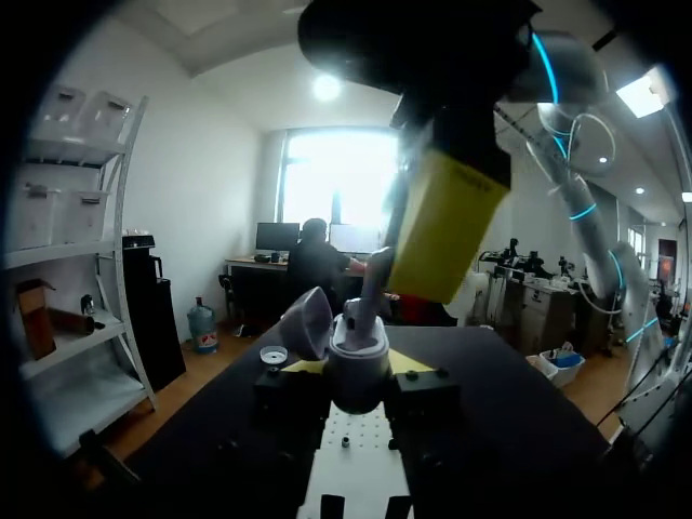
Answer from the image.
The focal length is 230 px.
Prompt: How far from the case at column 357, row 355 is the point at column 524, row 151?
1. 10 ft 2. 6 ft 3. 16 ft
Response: 1.

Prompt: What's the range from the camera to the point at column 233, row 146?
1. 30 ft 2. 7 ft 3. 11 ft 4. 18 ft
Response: 2.

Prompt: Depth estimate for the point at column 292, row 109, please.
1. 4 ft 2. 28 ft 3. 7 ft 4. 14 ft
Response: 3.

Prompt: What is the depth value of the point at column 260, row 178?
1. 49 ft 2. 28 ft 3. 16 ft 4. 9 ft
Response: 4.

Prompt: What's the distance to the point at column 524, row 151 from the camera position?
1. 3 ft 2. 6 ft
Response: 2.

